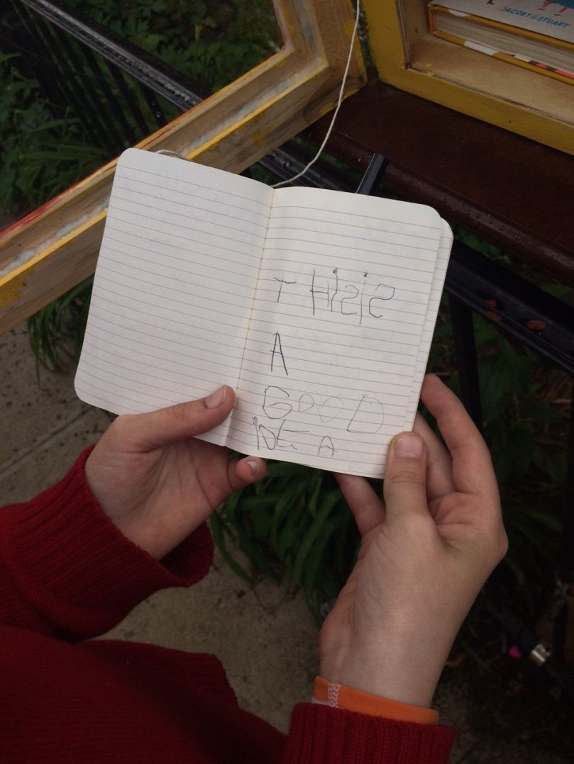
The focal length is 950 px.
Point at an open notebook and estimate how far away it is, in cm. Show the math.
Position in the image: (265, 307)
Edge pixels: (97, 265), (428, 351)
Size in pixels = √((428 − 97)² + (351 − 265)²) = 342 px
Physical size ≈ 17.5 cm
Depth = focal length × physical size ÷ size in pixels = 950 × 17.5 ÷ 342 = 48.6 cm
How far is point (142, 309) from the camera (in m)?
0.49
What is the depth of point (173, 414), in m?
0.50
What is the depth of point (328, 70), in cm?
53.8
